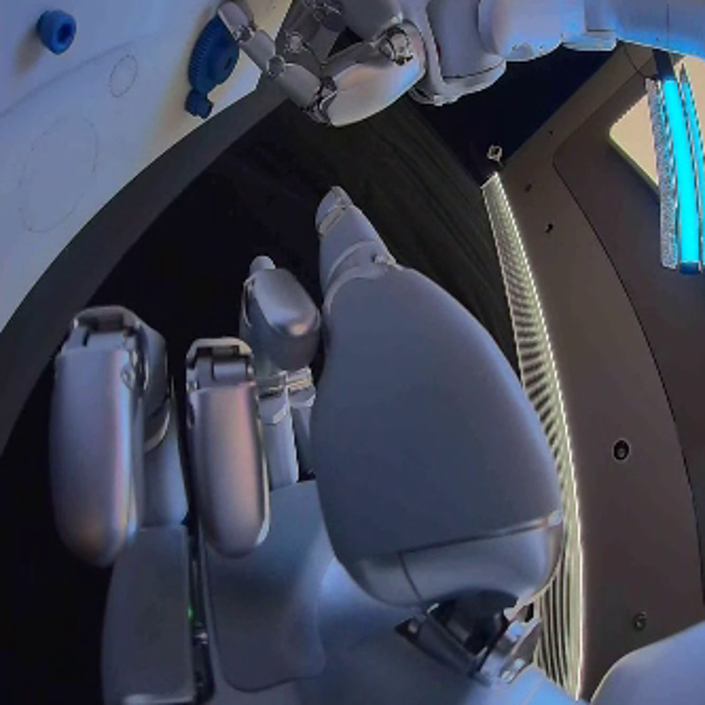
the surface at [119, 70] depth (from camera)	9.8 centimeters.
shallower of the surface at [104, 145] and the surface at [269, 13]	The surface at [104, 145].
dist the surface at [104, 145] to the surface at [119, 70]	4.5 centimeters.
